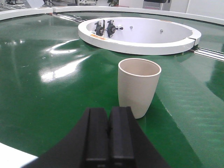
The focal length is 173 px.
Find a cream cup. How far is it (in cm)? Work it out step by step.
Pixel: (138, 87)
Opposite edges: (117, 82), (154, 93)
Size in the image = sqrt((154 - 117)**2 + (93 - 82)**2) = 39 px
True size ~ 6.9 cm
Distance = focal length * true size / size in the image = 173 * 6.9 / 39 = 30.6 cm
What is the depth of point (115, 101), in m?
0.386
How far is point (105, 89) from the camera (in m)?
0.426
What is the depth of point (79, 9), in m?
1.502
